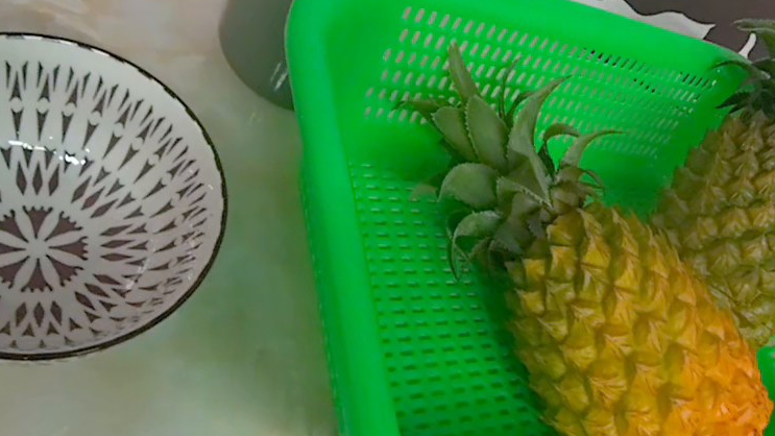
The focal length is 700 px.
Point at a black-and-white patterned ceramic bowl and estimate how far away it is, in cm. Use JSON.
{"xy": [20, 182], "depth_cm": 26.3}
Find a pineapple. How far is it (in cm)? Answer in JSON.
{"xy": [632, 350], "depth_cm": 29.7}
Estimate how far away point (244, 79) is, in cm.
35.9
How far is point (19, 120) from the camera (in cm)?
26.0
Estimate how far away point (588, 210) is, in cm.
33.4
